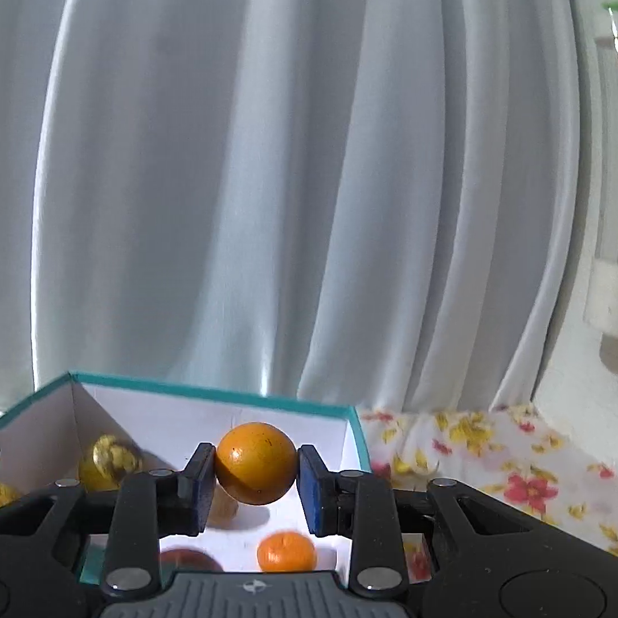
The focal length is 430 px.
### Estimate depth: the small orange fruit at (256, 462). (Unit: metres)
~0.119 metres

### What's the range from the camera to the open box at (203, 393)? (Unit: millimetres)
~382 millimetres

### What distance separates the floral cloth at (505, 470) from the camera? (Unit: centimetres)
~43.0 centimetres

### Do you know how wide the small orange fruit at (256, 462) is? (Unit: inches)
~1.0 inches

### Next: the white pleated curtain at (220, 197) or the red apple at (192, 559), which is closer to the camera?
the red apple

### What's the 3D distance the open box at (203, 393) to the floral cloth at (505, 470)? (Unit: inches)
~14.3 inches

